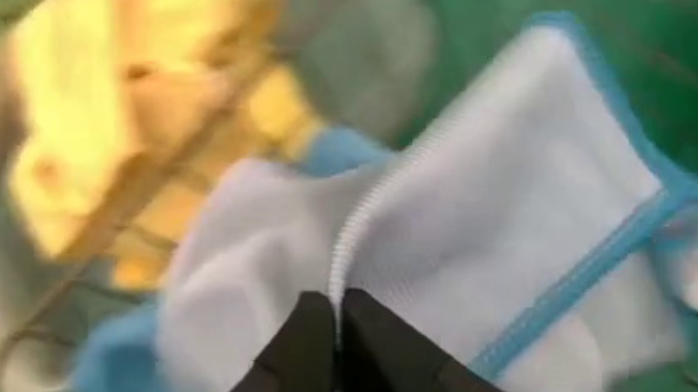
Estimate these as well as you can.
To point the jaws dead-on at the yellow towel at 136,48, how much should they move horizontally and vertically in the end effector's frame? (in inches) left by 2.8in, up by 1.9in
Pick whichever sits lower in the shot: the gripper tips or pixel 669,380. pixel 669,380
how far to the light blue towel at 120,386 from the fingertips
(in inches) 5.5in
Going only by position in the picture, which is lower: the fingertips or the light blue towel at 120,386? the light blue towel at 120,386
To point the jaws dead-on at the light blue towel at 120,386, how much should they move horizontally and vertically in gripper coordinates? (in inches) left by 2.9in, down by 3.1in
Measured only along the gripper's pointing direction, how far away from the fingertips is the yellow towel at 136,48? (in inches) 6.2in
